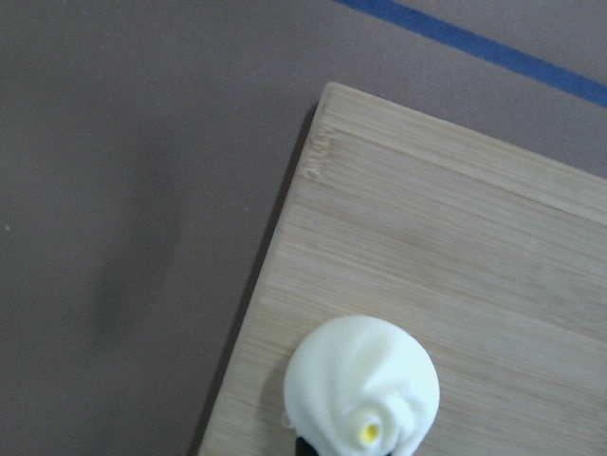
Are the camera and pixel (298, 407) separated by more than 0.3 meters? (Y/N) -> N
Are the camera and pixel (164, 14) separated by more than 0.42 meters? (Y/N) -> N
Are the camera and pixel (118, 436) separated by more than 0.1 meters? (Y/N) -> Y
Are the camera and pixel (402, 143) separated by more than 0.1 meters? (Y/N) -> Y
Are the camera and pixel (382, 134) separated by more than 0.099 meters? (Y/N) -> Y
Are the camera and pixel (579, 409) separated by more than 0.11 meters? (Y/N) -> Y
